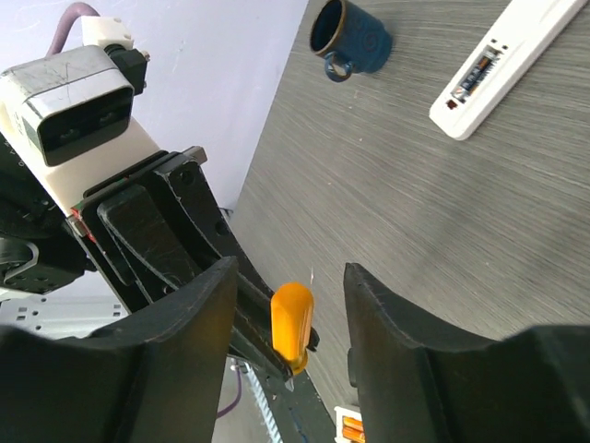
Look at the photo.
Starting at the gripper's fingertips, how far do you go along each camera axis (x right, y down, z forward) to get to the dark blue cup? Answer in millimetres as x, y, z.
(64, -210, 236)
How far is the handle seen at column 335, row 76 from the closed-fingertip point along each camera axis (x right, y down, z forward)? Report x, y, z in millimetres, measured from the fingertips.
(46, -180, 252)
